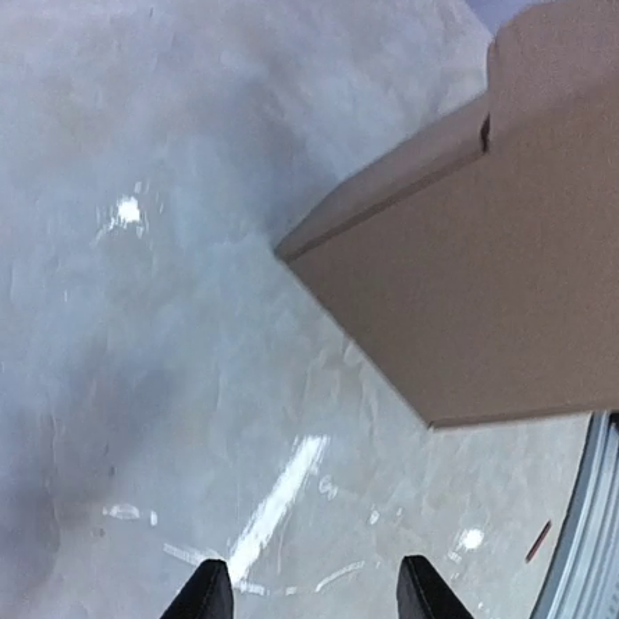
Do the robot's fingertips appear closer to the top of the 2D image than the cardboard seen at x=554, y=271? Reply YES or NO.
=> NO.
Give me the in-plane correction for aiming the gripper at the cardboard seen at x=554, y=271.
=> Right by 6.9 cm, then up by 4.7 cm.
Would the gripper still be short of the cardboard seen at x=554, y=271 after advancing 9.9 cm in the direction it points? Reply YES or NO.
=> NO.
